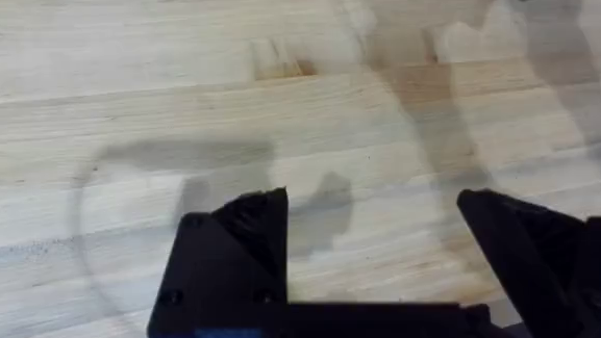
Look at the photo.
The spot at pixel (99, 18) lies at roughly 38 centimeters from the camera.
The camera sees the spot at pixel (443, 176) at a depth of 49 centimeters.
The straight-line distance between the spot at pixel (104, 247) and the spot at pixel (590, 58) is 68 centimeters.
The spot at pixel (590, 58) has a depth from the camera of 56 centimeters.
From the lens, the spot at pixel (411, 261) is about 48 centimeters away.
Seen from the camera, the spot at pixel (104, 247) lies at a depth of 38 centimeters.
